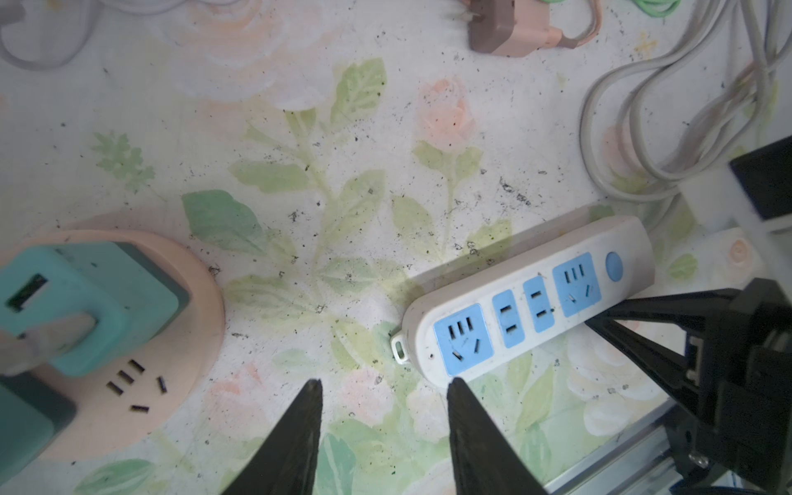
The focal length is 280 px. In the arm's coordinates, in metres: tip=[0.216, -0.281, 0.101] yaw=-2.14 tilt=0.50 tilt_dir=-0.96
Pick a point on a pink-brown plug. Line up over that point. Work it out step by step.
Pink-brown plug: pixel (510, 29)
Spot straight below the gripper: (359, 318)
Offset right in the image ≈ 0.098 m
Offset up in the image ≈ 0.178 m
Image right, in the arm's axes = (cos(yaw), sin(yaw)) = (cos(-2.14), sin(-2.14)) = (-0.539, -0.842)
Image up, in the arm's axes = (-sin(yaw), cos(yaw)) = (0.842, -0.539)
Move = offset right × image right + offset up × image up = 0.098 × (-0.539, -0.842) + 0.178 × (0.842, -0.539) = (0.097, -0.178) m
Goal = tip + move = (0.216, -0.281) + (0.097, -0.178) = (0.313, -0.459) m
Distance to move = √(0.097² + (-0.178)²) = 0.203 m
Lined up already (within 0.02 m)? 0.203 ≥ 0.02, so no
